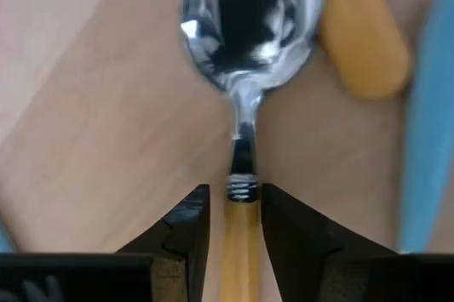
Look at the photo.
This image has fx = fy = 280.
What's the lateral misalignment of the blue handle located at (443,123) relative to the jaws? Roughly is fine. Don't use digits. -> Right by sixty-three millimetres.
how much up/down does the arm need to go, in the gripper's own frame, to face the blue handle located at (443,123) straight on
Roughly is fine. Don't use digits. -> Up by thirty-five millimetres.
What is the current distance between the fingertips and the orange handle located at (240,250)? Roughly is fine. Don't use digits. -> Twenty millimetres.
